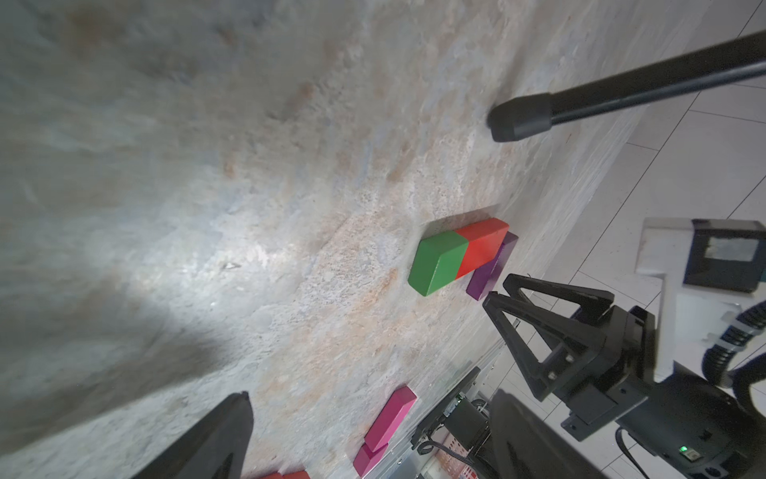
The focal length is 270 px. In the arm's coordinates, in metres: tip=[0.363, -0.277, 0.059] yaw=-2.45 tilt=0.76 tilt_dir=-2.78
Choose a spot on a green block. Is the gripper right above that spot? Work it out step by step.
Green block: pixel (440, 253)
Going straight down, the gripper lands at: (307, 322)
Offset right in the image ≈ 0.073 m
Offset up in the image ≈ 0.006 m
Image right, in the arm's axes = (cos(yaw), sin(yaw)) = (cos(-2.45), sin(-2.45)) = (-0.770, -0.638)
Image up, in the arm's axes = (-sin(yaw), cos(yaw)) = (0.638, -0.770)
Move = offset right * image right + offset up * image up = 0.073 * (-0.770, -0.638) + 0.006 * (0.638, -0.770) = (-0.052, -0.051) m
New position = tip + move = (0.363, -0.277) + (-0.052, -0.051) = (0.311, -0.328) m
Distance to move = sqrt((-0.052)^2 + (-0.051)^2) = 0.073 m
Lined up (within 0.02 m)? 0.073 >= 0.02, so no
